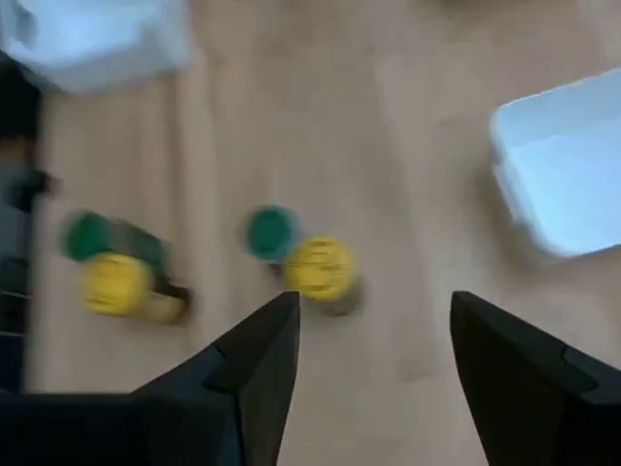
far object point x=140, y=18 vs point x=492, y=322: Point x=140, y=18
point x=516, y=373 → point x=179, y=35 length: 0.543 metres
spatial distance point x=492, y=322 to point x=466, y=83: 0.426 metres
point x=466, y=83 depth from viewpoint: 0.446 metres
